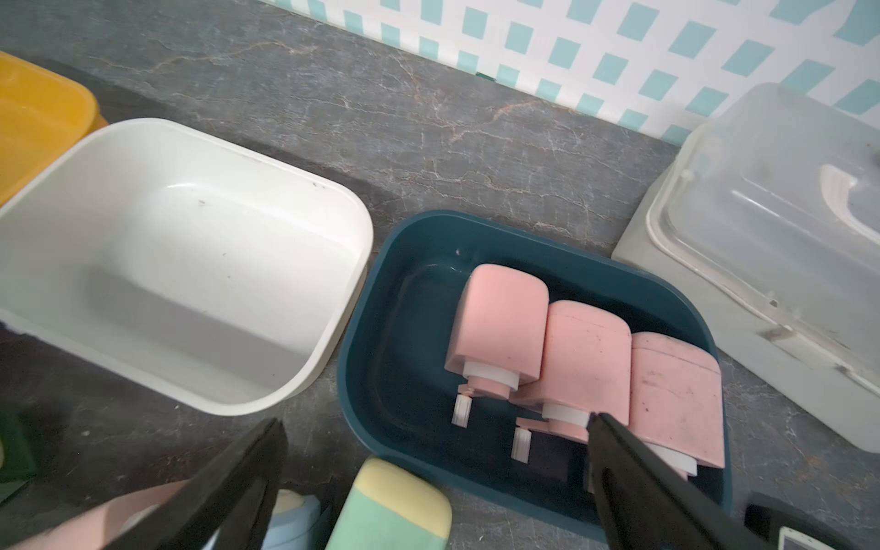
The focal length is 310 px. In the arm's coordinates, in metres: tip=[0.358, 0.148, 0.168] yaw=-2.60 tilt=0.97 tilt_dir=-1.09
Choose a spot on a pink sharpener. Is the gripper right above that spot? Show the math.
Pink sharpener: pixel (582, 384)
Going straight down, the gripper lands at: (416, 445)
Offset right in the image ≈ 0.095 m
Offset up in the image ≈ 0.029 m
Image right, in the arm's axes = (cos(yaw), sin(yaw)) = (cos(-2.60), sin(-2.60)) = (-0.857, -0.516)
Image up, in the arm's axes = (-sin(yaw), cos(yaw)) = (0.516, -0.857)
Move = offset right × image right + offset up × image up = 0.095 × (-0.857, -0.516) + 0.029 × (0.516, -0.857) = (-0.066, -0.074) m
Target = tip + move = (0.358, 0.148) + (-0.066, -0.074) = (0.292, 0.074) m
Length of the move = √((-0.066)² + (-0.074)²) = 0.099 m
Lined up (within 0.02 m)? 0.099 ≥ 0.02, so no
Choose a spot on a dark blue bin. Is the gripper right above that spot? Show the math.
Dark blue bin: pixel (395, 382)
Going straight down, the gripper lands at: (416, 445)
Offset right in the image ≈ -0.018 m
Offset up in the image ≈ 0.040 m
Image right, in the arm's axes = (cos(yaw), sin(yaw)) = (cos(-2.60), sin(-2.60)) = (-0.857, -0.516)
Image up, in the arm's axes = (-sin(yaw), cos(yaw)) = (0.516, -0.857)
Move = offset right × image right + offset up × image up = -0.018 × (-0.857, -0.516) + 0.040 × (0.516, -0.857) = (0.036, -0.025) m
Target = tip + move = (0.358, 0.148) + (0.036, -0.025) = (0.394, 0.123) m
Length of the move = √(0.036² + (-0.025)²) = 0.044 m
Lined up (within 0.02 m)? 0.044 ≥ 0.02, so no
